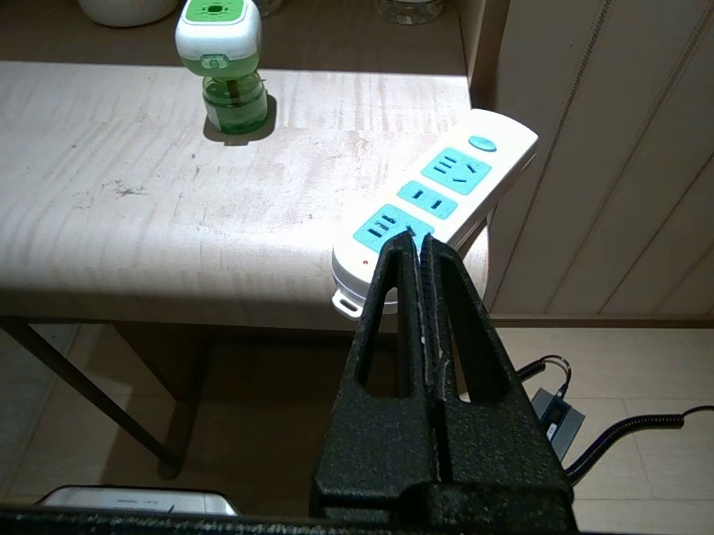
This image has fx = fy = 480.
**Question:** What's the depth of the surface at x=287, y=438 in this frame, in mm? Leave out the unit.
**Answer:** 943

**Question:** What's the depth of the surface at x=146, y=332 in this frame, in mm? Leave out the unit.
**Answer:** 841

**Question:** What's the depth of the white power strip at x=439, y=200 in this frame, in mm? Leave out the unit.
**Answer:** 270

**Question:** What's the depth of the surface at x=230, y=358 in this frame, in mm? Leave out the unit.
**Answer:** 1047

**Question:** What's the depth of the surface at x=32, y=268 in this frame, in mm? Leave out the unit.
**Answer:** 309

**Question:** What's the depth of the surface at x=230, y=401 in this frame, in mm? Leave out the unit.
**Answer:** 991

